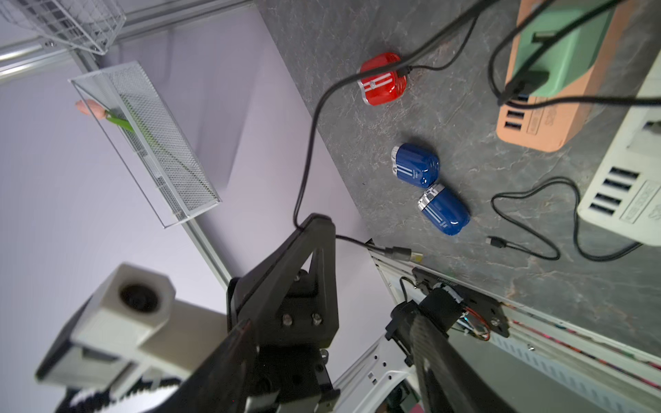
Compute the lateral displacement of the blue shaver at pixel column 416, row 164 from the center of the fingertips. Answer: 11.6 cm to the right
How far in the gripper's pointing direction does the blue shaver at pixel column 416, row 164 lie beyond the fingertips? Answer: Approximately 25.0 cm
